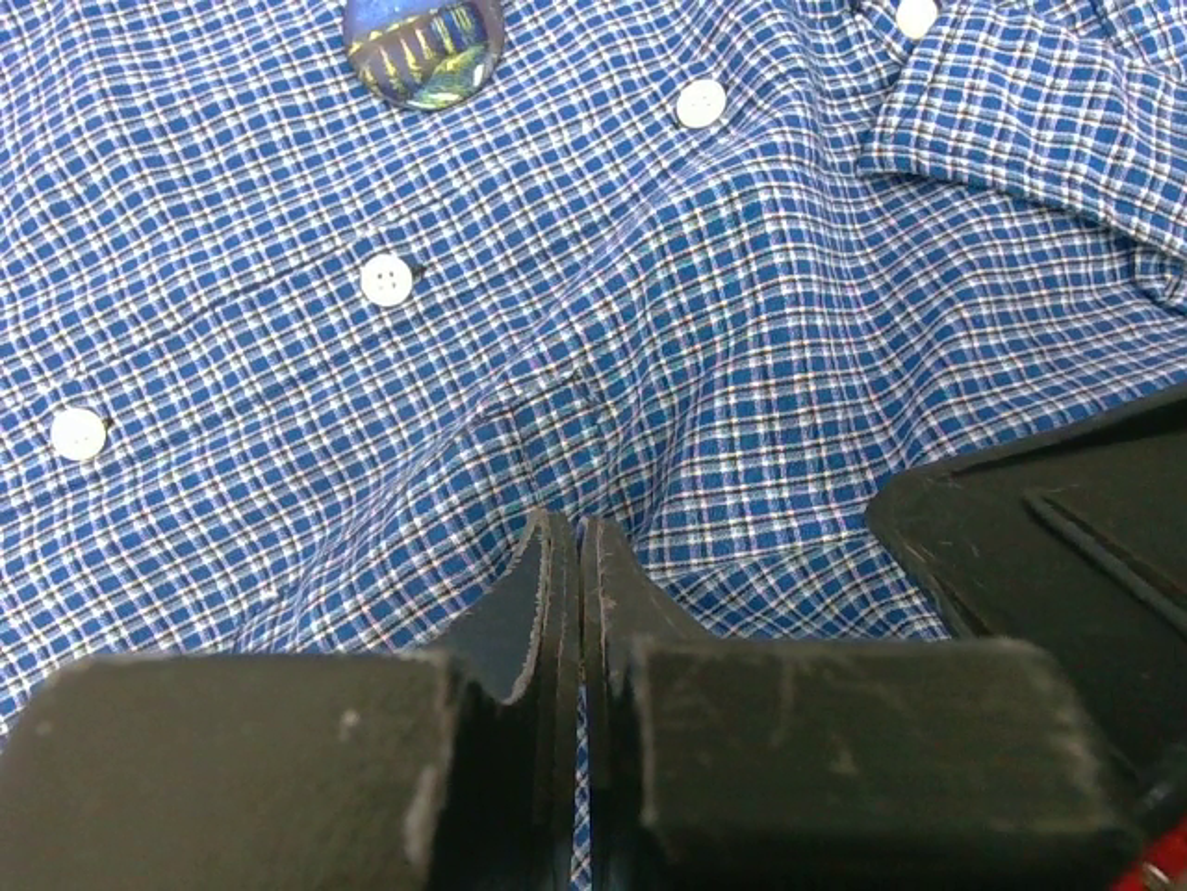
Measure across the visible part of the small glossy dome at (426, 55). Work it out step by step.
Physical size ~ 4.1 cm
Endpoints: (347, 55), (499, 55)
Size in the image = 499 - 347 = 152 px
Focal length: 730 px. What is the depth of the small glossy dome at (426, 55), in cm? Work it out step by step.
Depth = focal length * physical size / size in the image = 730 * 4.1 / 152 = 19.7 cm
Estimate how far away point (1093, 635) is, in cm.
9.5
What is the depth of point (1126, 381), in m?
0.16
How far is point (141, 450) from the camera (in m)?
0.18
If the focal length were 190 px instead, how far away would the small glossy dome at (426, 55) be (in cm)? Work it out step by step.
Depth = focal length * physical size / size in the image = 190 * 4.1 / 152 = 5.1 cm
